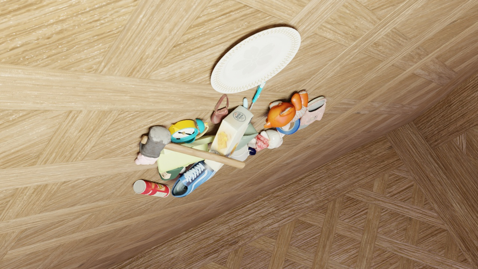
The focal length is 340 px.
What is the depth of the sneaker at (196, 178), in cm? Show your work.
Edge pixels: (171, 194), (209, 166)
Real size across the view ≈ 17.5 cm
Apparent size = sqrt((209 - 171)^2 + (194 - 166)^2) = 47 px
Depth = focal length * real size / apparent size = 340 * 17.5 / 47 = 126.6 cm
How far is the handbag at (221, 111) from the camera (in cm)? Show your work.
Edge pixels: (226, 94), (213, 124)
Real size across the view ≈ 9.3 cm
Apparent size = sqrt((226 - 213)^2 + (124 - 94)^2) = 33 px
Depth = focal length * real size / apparent size = 340 * 9.3 / 33 = 95.8 cm
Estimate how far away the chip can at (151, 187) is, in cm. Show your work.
Edge pixels: (133, 185), (170, 191)
Real size across the view ≈ 14.7 cm
Apparent size = sqrt((170 - 133)^2 + (191 - 185)^2) = 37 px
Depth = focal length * real size / apparent size = 340 * 14.7 / 37 = 135.1 cm
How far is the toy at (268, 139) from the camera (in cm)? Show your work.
Edge pixels: (248, 142), (284, 135)
Real size across the view ≈ 14.9 cm
Apparent size = sqrt((284 - 248)^2 + (142 - 135)^2) = 37 px
Depth = focal length * real size / apparent size = 340 * 14.9 / 37 = 136.9 cm
